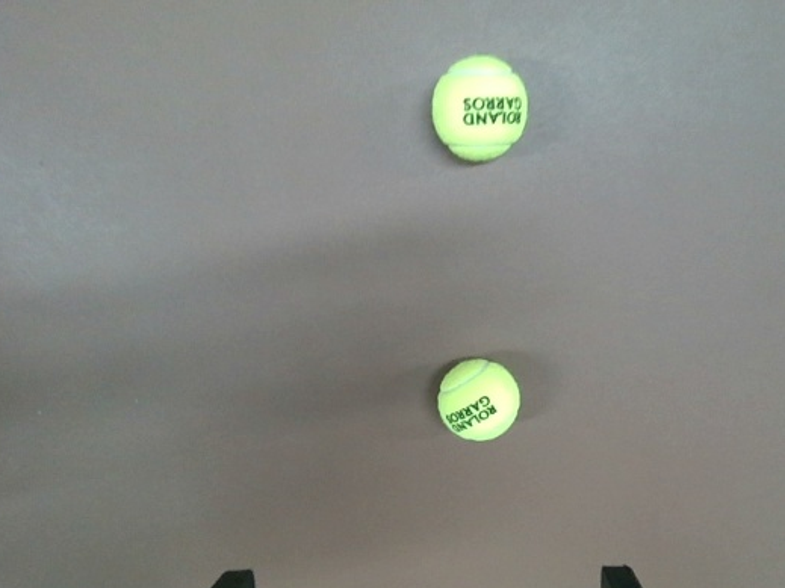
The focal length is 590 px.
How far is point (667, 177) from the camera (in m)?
0.464
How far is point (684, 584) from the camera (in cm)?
59.7
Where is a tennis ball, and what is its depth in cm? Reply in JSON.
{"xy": [480, 105], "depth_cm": 38.7}
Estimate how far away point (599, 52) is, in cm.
43.4
